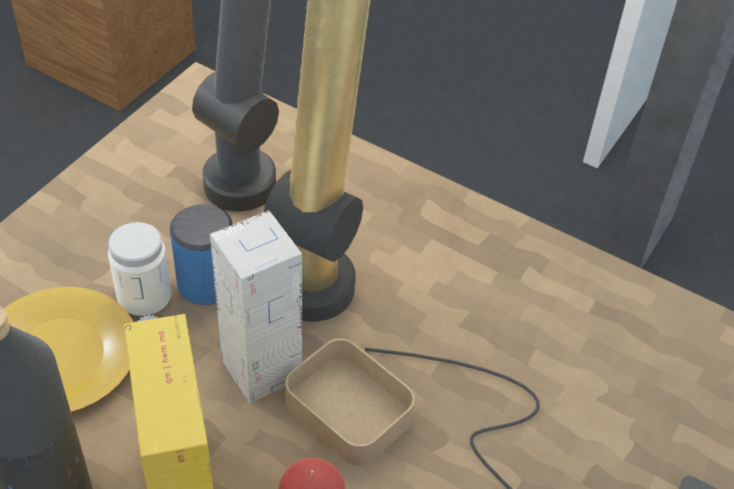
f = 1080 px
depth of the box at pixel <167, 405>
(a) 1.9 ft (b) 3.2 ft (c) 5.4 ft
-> b
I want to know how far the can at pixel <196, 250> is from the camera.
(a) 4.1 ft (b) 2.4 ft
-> a
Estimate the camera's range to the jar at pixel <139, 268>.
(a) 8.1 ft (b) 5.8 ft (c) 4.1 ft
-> c
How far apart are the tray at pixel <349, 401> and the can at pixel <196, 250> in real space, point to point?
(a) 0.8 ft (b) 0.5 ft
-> a
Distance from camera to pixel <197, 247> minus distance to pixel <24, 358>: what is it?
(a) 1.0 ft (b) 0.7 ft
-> a
